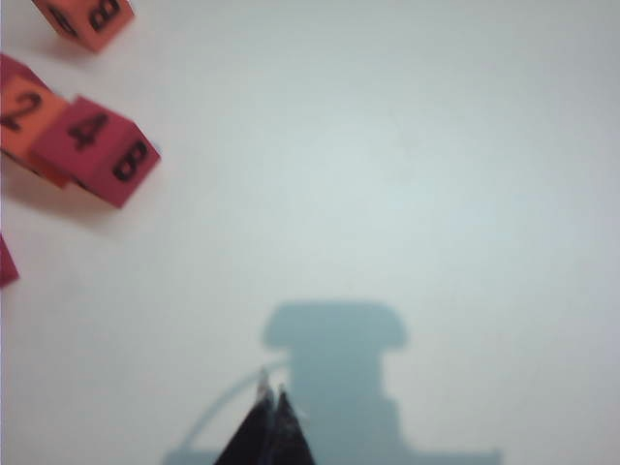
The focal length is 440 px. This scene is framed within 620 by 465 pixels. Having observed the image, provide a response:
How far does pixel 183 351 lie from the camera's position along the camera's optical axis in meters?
0.286

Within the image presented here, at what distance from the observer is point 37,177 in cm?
34.0

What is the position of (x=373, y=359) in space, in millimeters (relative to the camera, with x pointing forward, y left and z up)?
(278, -36, -81)

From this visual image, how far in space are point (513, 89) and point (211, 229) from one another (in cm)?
25.6

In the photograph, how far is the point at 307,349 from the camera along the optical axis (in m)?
0.282

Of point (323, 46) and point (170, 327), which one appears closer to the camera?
point (170, 327)

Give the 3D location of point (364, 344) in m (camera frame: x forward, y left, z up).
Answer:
(0.281, -0.031, -0.072)

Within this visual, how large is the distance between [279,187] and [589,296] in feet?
0.722

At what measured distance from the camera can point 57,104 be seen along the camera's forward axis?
0.301 meters

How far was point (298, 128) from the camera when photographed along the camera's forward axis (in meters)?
0.344

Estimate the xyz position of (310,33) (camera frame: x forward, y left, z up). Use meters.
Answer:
(0.378, 0.004, 0.169)

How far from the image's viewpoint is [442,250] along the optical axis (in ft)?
0.989

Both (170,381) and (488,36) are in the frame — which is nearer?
(170,381)

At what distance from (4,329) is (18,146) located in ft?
0.404

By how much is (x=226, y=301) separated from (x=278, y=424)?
220 millimetres

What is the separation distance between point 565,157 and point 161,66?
328mm

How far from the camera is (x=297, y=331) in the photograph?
0.287m

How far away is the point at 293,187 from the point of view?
0.325 meters

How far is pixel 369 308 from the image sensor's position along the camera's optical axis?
289 mm

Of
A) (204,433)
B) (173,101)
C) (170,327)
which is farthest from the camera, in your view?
(173,101)

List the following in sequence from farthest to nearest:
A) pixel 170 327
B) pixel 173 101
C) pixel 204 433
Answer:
pixel 173 101 → pixel 170 327 → pixel 204 433

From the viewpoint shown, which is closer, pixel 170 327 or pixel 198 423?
pixel 198 423

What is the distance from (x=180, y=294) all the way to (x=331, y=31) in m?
0.251
